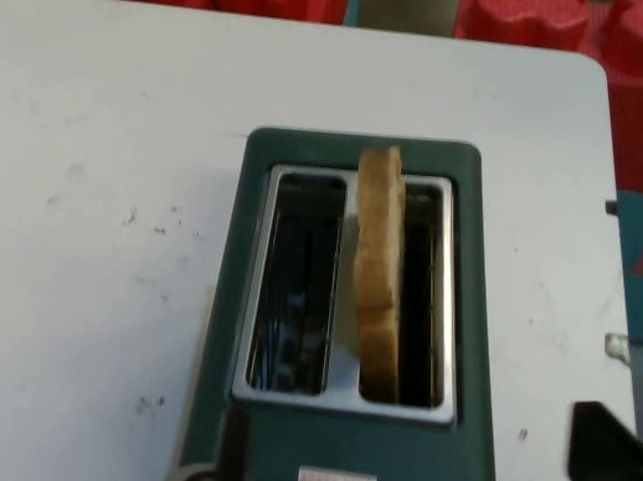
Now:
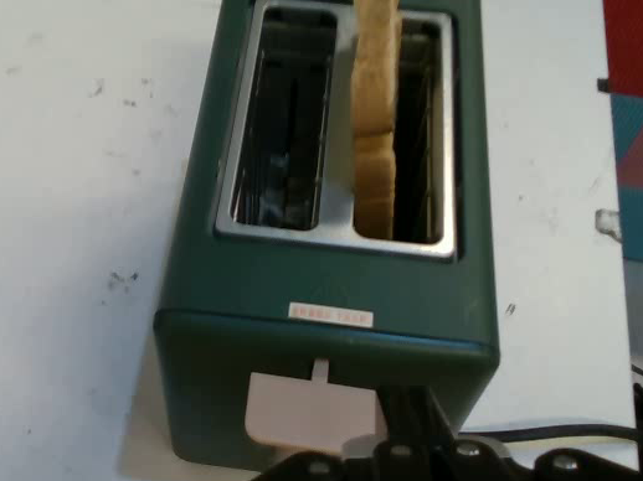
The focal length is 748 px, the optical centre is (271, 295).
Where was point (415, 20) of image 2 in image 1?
[417, 184]
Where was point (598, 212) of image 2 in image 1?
[608, 336]
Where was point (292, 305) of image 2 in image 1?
[301, 472]
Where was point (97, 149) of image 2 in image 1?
[129, 276]
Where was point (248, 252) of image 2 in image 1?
[262, 417]
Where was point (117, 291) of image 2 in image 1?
[144, 416]
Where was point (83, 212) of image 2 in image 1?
[115, 338]
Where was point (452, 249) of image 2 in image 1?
[452, 415]
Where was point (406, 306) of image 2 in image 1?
[408, 473]
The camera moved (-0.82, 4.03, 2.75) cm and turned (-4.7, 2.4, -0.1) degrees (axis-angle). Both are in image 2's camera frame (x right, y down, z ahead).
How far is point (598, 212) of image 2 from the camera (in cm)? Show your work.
Same point in image 1: (608, 336)
Lens distortion: small
Corrected for the turn = (608, 336) rotated by (4.7, -2.4, 0.1) degrees = (571, 275)
Disparity in y = 275 - 212 = 63 px
Pixels from centre = 275 - 295 = -20 px
Depth = (focal length * move down - pixels from centre * move ahead) / disparity = (748 * 4.03 - (-20) * 2.75) / 63 = (3014.44 - (-55)) / 63 = 3069.44 / 63 = 48.7 cm
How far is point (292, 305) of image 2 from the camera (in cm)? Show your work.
Same point in image 1: (301, 472)
Lens distortion: small
Corrected for the turn = (301, 472) rotated by (4.7, -2.4, 0.1) degrees = (269, 408)
Disparity in y = 408 - 305 = 103 px
Pixels from centre = 408 - 295 = 113 px
Depth = (focal length * move down - pixels from centre * move ahead) / disparity = (748 * 4.03 - 113 * 2.75) / 103 = (3014.44 - 310.75) / 103 = 2703.69 / 103 = 26.2 cm
